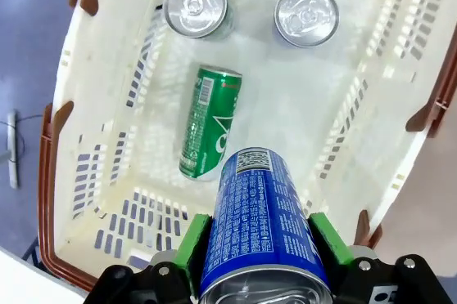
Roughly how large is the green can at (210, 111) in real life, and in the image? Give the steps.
Real span ≈ 13.0 cm
Edge pixels: (195, 178), (221, 68)
Span in pixels = √((221 − 195)² + (178 − 68)²) = 113 px
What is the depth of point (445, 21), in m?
0.169
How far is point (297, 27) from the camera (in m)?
0.219
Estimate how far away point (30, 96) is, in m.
1.219
